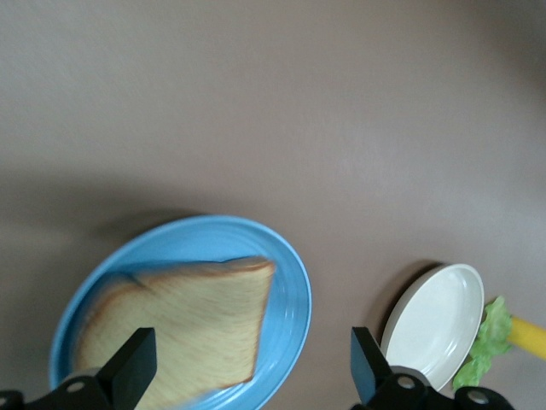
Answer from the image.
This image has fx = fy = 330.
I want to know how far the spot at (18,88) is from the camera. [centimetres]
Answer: 18.6 centimetres
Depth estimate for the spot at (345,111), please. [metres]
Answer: 0.304 metres
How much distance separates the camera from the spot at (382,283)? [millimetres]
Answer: 390 millimetres
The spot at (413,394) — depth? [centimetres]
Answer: 9.8 centimetres
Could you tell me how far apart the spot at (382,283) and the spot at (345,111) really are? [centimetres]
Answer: 20.7 centimetres
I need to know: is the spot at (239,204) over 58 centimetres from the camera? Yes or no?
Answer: no
